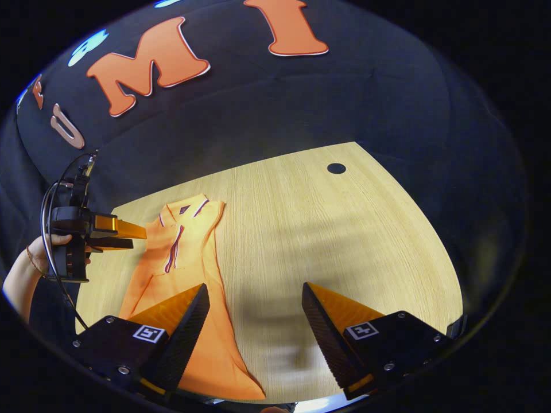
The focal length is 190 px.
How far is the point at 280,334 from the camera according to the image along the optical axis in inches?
8.77

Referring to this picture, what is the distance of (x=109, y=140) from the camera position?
1.326 feet

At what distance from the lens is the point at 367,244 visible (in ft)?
1.021

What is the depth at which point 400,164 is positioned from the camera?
55.3 cm

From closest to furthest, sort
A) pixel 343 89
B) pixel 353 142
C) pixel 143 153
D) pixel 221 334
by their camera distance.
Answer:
pixel 221 334
pixel 343 89
pixel 143 153
pixel 353 142

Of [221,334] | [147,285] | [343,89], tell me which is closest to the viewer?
[221,334]

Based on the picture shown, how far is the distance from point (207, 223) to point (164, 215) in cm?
18.7

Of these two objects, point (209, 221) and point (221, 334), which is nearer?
point (221, 334)

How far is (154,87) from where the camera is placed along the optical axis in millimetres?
314

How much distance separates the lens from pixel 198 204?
51.0 cm

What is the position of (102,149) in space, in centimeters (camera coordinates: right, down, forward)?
(-63.2, -25.7, 42.6)

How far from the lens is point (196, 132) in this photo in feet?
1.569

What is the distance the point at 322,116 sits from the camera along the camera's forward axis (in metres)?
0.488

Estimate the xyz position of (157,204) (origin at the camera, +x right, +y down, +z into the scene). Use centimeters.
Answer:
(-43.7, -1.1, 58.7)

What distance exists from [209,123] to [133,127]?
0.256 m

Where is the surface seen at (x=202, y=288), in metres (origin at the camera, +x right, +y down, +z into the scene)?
(-0.057, 0.075, 0.127)

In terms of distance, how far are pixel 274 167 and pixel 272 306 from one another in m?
0.453

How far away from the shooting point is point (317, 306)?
0.104 m

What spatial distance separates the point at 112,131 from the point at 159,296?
59.7 centimetres

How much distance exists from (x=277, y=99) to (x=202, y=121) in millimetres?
224

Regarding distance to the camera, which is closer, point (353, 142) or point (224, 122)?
point (224, 122)

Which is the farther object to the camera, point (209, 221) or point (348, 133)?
point (348, 133)

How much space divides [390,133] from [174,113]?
2.301 feet
